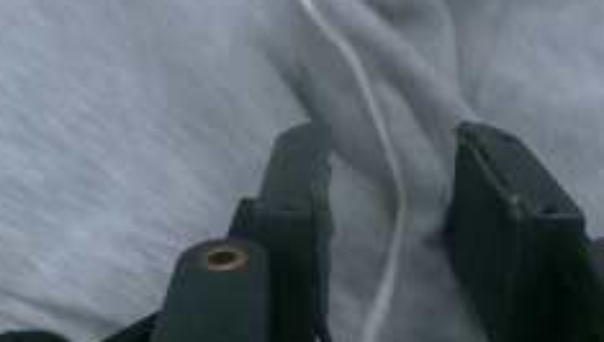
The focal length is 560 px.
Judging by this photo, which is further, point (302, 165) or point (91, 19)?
point (91, 19)

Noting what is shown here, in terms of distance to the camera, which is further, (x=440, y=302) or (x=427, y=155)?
(x=427, y=155)

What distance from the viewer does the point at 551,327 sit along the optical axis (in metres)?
0.077

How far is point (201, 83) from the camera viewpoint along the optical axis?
148mm

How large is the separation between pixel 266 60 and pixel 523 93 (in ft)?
0.235

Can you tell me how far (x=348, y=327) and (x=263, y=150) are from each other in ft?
0.159

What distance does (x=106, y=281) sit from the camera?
0.109 m

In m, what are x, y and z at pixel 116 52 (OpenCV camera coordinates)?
(-0.052, -0.034, 0.159)

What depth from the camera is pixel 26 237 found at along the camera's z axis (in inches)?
4.61

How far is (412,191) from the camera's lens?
4.72 inches

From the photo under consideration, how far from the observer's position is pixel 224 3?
0.163 meters

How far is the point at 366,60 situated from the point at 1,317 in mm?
97

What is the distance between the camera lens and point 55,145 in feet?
0.449

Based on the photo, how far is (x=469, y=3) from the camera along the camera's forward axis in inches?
6.50

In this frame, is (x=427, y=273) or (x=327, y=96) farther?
(x=327, y=96)

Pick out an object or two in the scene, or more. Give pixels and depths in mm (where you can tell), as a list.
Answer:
- shorts (55, 14): 167 mm
- white cord (394, 165)

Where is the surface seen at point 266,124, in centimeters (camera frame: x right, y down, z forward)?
(-0.9, -1.2, 13.8)

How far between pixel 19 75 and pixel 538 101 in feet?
0.459
